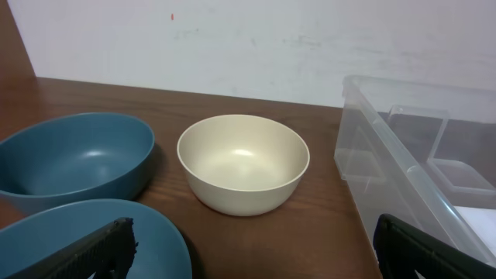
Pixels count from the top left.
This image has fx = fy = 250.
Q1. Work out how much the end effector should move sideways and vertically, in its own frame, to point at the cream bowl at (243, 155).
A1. Shift 0.009 m to the left and 0.120 m down.

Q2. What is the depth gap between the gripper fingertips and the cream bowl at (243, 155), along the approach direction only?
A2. The cream bowl is 0.268 m ahead.

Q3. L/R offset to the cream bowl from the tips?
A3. That's 0.009 m to the left.

